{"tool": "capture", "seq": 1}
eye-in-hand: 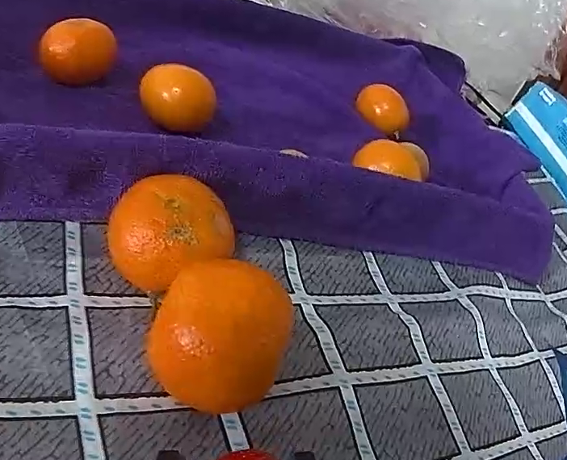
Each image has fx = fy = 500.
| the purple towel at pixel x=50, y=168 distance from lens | 15.0cm |
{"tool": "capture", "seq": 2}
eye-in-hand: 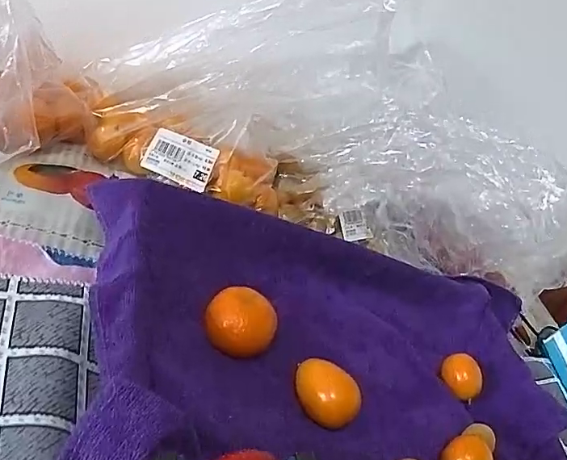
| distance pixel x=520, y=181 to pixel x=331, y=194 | 15.5cm |
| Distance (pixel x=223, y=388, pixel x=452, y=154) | 28.4cm |
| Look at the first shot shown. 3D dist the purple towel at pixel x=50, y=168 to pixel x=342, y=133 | 18.0cm |
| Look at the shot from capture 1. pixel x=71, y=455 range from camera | 10.8cm |
